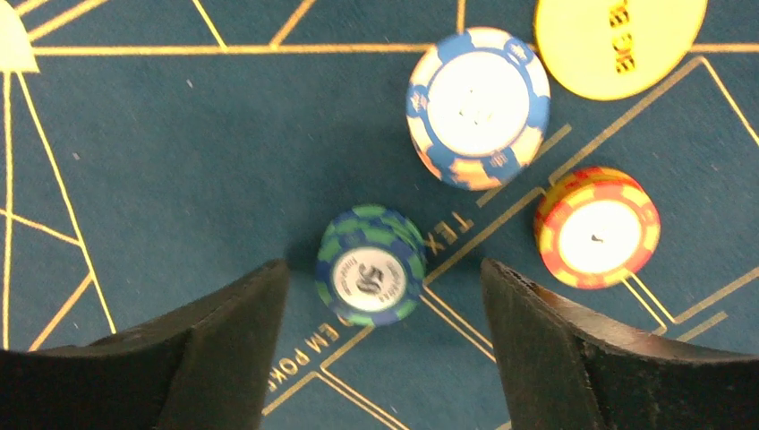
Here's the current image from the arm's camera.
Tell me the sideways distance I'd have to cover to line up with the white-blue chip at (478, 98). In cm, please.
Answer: right by 2.8 cm
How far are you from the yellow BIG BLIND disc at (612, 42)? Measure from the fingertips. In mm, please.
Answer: 111 mm
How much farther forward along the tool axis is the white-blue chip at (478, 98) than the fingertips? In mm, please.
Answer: 17 mm
